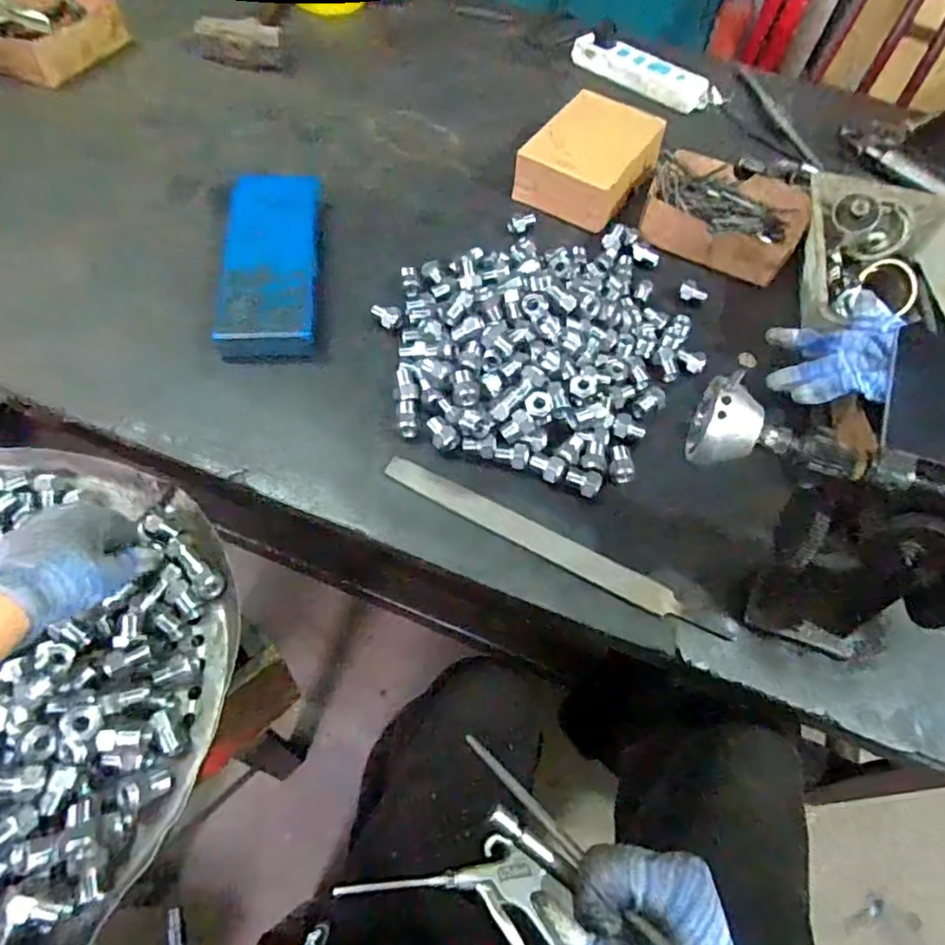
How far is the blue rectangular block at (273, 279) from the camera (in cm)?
61.3
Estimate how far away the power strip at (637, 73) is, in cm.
87.9
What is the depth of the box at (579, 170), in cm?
72.6
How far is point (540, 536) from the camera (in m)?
0.492
